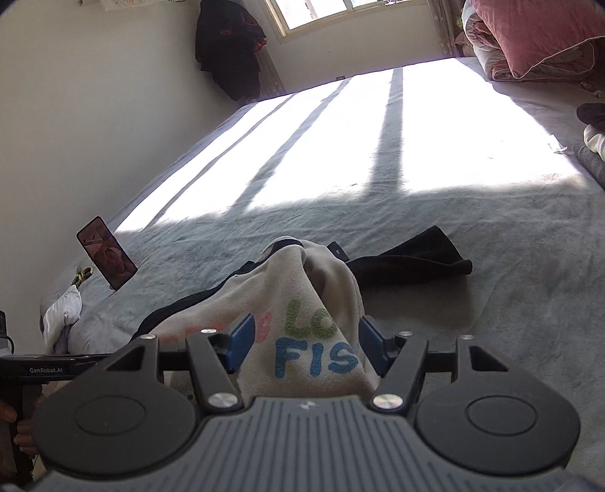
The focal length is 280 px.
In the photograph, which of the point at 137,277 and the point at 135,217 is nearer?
the point at 137,277

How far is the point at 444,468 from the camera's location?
0.034 metres

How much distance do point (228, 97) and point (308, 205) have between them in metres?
2.379

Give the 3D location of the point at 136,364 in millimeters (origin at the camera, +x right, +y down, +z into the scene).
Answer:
(-54, 36, 73)

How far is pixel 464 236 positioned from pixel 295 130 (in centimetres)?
69.5

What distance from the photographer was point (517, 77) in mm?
506

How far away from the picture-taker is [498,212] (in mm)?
271

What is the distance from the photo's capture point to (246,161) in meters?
0.758

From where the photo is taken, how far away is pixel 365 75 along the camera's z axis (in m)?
1.245

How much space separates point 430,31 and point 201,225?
239.3 cm

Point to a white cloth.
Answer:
(62,319)

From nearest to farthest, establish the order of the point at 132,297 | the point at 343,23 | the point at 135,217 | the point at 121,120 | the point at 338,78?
the point at 132,297 → the point at 135,217 → the point at 121,120 → the point at 343,23 → the point at 338,78

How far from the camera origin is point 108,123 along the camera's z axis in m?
1.373

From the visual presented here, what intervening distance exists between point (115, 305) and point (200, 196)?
0.359 metres

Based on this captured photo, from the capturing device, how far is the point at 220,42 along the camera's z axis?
72.42 inches

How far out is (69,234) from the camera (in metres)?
1.207

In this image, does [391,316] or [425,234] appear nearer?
[391,316]

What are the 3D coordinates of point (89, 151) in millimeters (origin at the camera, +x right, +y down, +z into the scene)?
(-1348, -620, 1288)
